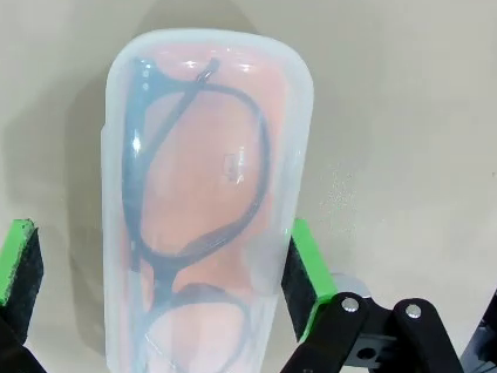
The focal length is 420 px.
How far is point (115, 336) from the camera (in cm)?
14.5
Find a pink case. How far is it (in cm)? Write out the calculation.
Position in the image: (205, 187)
Edges: (101, 197), (294, 217)
Span in the image = √((294 − 101)² + (217 − 197)²) = 194 px
Actual span ≈ 6.2 cm
Depth = focal length × actual span / span in the image = 420 × 6.2 / 194 = 13.4 cm
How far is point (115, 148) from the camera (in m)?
0.127
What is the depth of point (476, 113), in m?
0.158
